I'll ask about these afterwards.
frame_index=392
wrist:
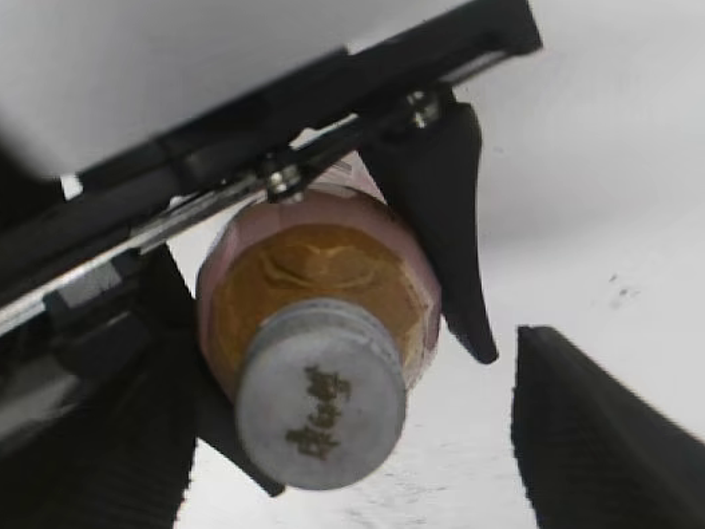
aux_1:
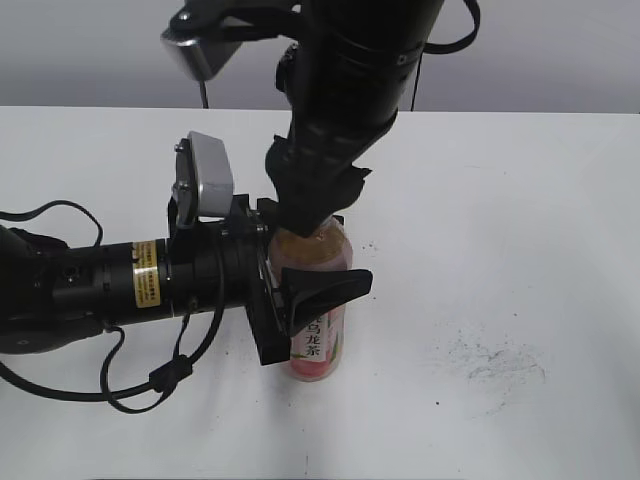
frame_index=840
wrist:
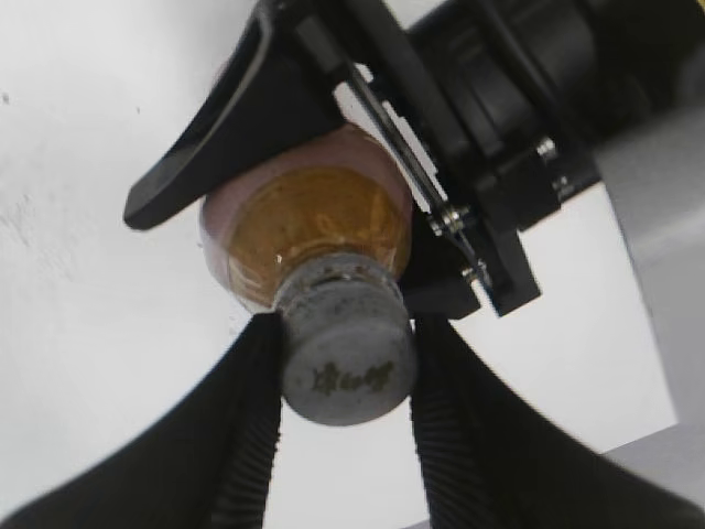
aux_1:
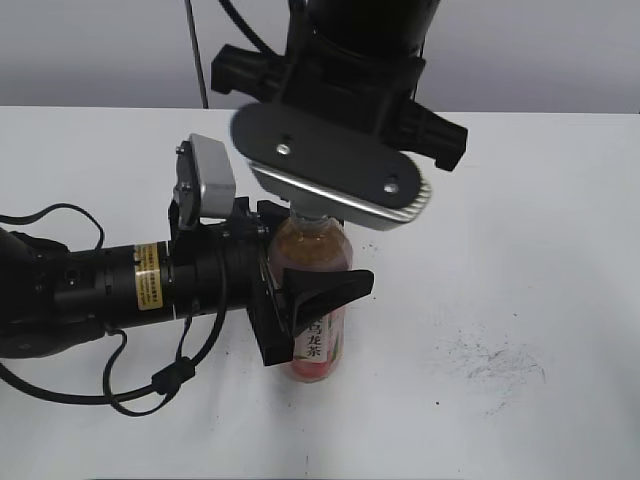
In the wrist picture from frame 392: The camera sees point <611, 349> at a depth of 13.3 in.
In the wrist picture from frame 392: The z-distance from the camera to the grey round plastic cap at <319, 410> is 4.1 in.
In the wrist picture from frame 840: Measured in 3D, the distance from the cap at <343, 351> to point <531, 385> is 15.0 in.
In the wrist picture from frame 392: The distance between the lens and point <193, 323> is 6.2 in.
